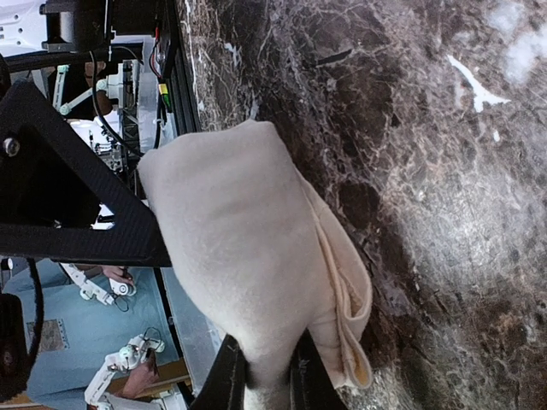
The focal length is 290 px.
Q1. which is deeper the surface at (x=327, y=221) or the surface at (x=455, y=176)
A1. The surface at (x=327, y=221)

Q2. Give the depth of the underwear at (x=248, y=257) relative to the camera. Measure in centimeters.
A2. 8.1 cm

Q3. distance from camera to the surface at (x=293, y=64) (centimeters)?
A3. 10.8 cm

